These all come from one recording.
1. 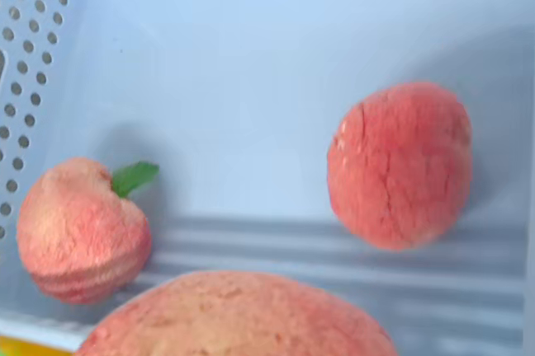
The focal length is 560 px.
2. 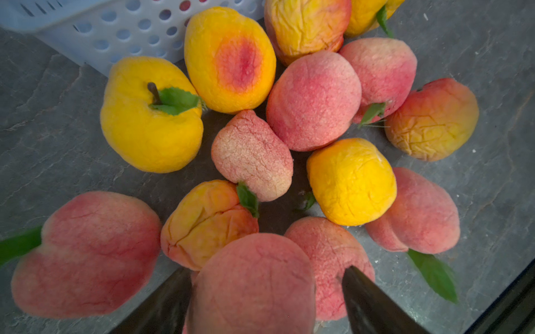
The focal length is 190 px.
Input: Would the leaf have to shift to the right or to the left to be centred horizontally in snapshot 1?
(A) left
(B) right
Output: B
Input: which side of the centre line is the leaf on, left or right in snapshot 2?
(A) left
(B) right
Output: B
